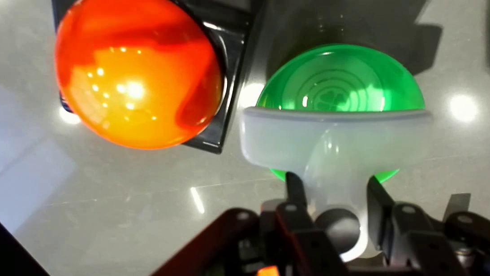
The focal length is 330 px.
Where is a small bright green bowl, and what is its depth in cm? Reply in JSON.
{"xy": [339, 76], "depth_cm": 25.0}
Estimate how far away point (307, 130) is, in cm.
15.2
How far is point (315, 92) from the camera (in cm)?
25.7
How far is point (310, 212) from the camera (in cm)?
14.8
